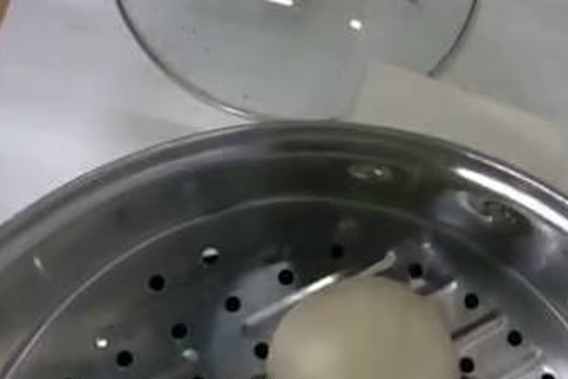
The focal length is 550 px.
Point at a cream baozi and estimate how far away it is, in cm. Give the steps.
Pixel: (359, 354)
Opposite edges: (267, 357), (457, 357)
Span in the image = 457 - 267 = 190 px
True span: about 8.0 cm
Depth = focal length * true span / span in the image = 550 * 8.0 / 190 = 23.2 cm
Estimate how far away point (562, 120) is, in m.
0.414
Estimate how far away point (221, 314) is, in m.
0.233
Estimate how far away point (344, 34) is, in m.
0.409
